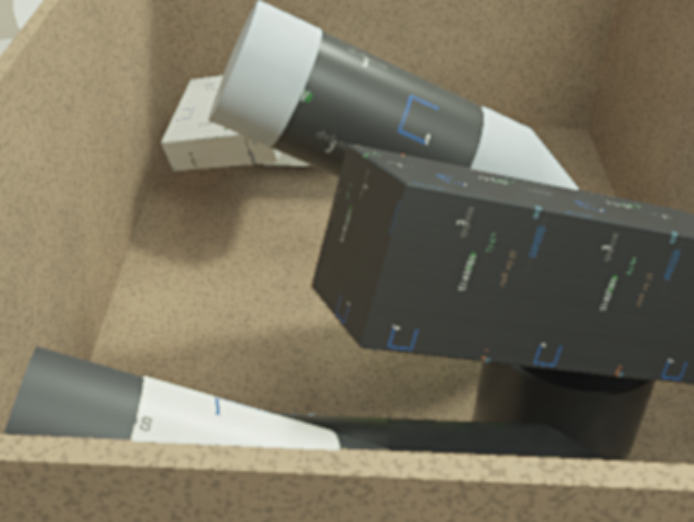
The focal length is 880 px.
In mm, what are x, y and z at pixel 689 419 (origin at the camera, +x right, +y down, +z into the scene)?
(205, 95, 541)

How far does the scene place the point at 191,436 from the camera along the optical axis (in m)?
0.301

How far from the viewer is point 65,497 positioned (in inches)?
9.06

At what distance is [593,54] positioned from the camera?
785 mm

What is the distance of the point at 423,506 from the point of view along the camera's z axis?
0.230 metres

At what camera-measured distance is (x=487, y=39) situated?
30.60 inches

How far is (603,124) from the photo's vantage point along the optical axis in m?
0.780

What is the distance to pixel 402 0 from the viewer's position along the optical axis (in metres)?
0.756

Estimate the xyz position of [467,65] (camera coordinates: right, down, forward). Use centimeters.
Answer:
(10.6, -17.4, 79.2)

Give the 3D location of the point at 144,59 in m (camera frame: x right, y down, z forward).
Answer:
(-0.159, -0.157, 0.685)

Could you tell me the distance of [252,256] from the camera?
65.4cm

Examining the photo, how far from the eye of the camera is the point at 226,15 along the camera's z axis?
2.507 feet
